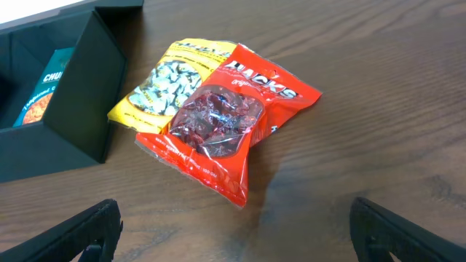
Q: I'm aiming for the yellow pack at column 193, row 57: left or right from here? Tell me briefly.
A: Hmm, left.
Q: If I'm looking through this camera, how far away is the yellow pack at column 193, row 57 in metres? Roughly is fine. Tell me briefly.
A: I'd estimate 0.29 m.
